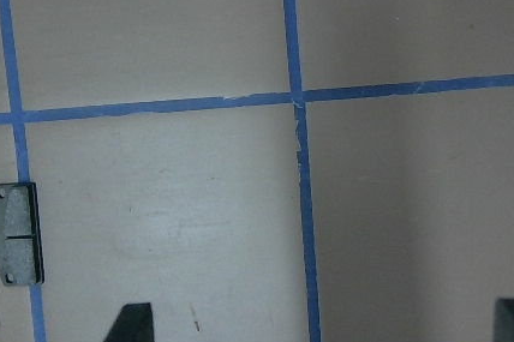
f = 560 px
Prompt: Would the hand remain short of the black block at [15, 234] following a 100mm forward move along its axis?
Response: yep

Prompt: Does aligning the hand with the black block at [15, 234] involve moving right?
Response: nope

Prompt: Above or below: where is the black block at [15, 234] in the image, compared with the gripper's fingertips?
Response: above

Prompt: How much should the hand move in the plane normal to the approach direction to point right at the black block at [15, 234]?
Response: left 237mm; down 81mm

